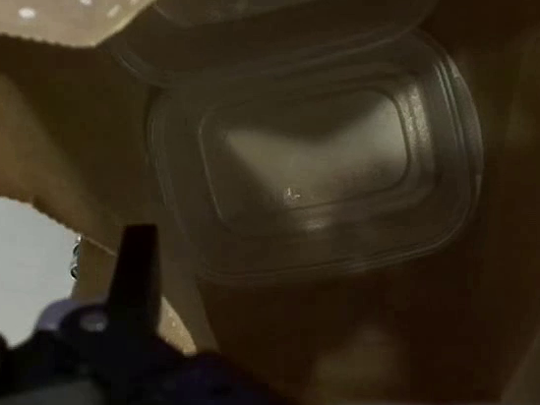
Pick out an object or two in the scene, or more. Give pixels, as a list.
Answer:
- clear plastic container (316,156)

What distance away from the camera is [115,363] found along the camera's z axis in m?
0.105

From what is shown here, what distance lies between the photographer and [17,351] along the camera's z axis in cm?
11.3

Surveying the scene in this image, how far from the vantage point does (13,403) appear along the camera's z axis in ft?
0.351

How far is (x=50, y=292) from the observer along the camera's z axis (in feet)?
2.545
